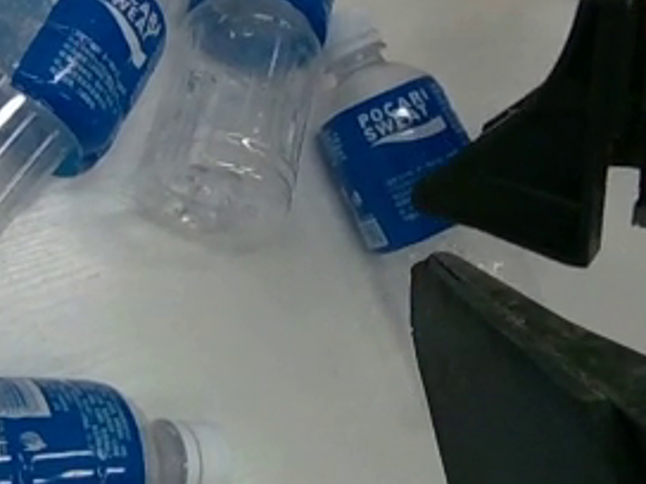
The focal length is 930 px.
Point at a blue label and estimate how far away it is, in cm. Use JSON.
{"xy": [397, 136], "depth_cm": 42.1}
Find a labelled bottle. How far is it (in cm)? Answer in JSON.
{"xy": [5, 478], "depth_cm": 27.3}
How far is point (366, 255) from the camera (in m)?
0.456
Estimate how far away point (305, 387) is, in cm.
41.4
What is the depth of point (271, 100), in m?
0.400
